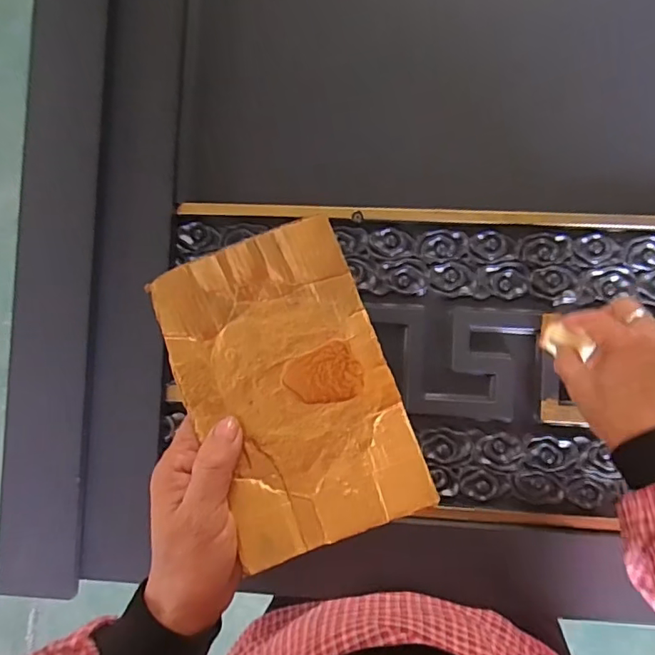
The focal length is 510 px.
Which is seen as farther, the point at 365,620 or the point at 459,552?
the point at 459,552

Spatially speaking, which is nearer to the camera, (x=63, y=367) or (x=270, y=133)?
(x=63, y=367)

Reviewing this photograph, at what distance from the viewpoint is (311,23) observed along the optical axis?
52.4cm

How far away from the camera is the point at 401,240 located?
45.8cm

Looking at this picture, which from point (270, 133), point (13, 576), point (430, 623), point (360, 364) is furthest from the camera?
point (270, 133)

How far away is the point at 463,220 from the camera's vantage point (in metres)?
0.45

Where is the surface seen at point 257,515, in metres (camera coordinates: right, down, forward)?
(-0.038, 0.102, 0.278)

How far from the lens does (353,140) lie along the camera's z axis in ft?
1.83

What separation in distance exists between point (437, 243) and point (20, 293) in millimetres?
366

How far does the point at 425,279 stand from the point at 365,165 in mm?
180

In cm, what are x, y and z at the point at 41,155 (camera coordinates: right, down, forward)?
(-25.1, -15.2, 45.2)

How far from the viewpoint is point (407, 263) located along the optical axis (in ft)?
1.50

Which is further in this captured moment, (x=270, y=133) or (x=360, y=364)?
(x=270, y=133)

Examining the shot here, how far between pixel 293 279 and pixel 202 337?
0.200ft

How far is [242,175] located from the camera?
50.3cm

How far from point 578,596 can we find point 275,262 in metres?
0.46

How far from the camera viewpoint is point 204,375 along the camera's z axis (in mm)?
289

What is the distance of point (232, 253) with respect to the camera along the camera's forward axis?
0.924 ft

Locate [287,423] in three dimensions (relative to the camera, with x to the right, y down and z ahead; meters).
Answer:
(-0.022, 0.054, 0.288)

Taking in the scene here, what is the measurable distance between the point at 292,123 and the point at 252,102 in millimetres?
45

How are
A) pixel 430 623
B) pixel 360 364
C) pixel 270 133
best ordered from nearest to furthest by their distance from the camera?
pixel 360 364, pixel 430 623, pixel 270 133

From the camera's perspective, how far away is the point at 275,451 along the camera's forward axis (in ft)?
0.94

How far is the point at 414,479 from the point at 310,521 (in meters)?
0.06
